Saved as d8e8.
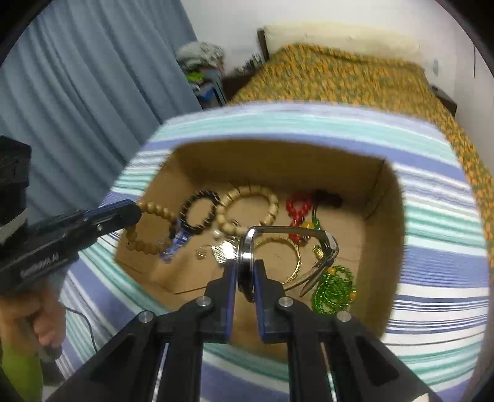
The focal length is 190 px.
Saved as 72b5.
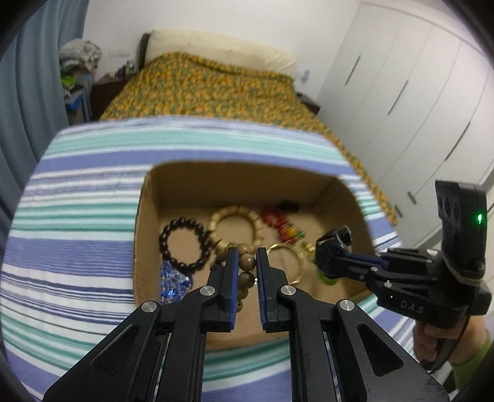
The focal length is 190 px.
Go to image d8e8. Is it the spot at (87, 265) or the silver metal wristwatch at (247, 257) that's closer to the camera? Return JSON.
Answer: {"value": "silver metal wristwatch at (247, 257)"}
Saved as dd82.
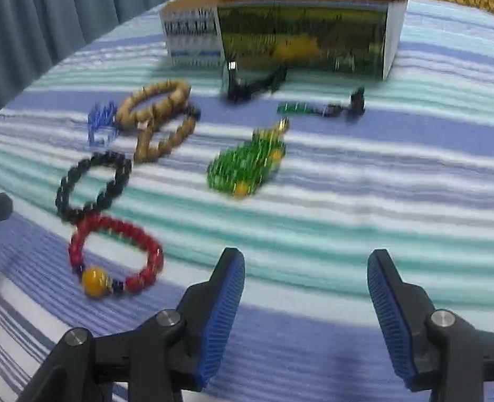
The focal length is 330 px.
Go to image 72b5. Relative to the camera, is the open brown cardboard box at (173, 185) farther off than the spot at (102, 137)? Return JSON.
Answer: {"value": false}
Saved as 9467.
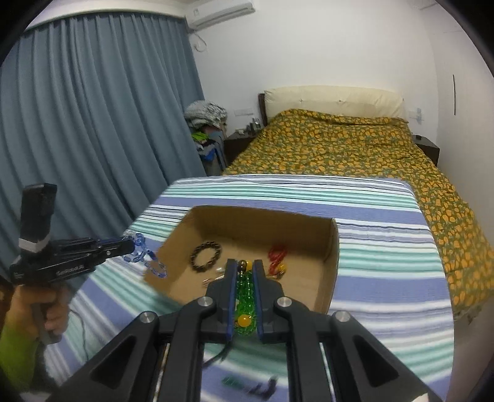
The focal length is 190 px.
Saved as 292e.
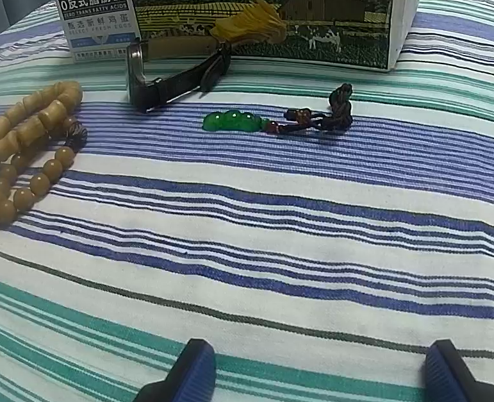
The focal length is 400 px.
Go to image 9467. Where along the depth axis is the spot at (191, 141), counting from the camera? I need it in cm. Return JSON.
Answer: {"value_cm": 184.3}
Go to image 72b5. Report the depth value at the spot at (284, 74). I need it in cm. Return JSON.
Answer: {"value_cm": 179.6}
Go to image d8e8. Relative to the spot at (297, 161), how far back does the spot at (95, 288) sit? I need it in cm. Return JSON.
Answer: {"value_cm": 6.6}
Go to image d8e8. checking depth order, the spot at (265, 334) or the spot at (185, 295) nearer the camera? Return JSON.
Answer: {"value": "spot at (265, 334)"}
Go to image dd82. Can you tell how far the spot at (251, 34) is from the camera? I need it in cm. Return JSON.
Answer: {"value_cm": 31.9}
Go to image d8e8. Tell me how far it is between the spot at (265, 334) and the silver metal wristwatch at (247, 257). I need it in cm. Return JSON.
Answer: {"value_cm": 5.2}
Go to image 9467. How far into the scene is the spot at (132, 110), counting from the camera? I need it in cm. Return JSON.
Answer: {"value_cm": 124.2}
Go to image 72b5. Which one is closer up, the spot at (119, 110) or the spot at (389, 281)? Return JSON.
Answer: {"value": "spot at (389, 281)"}
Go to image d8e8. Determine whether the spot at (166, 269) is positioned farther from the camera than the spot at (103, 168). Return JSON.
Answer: {"value": false}
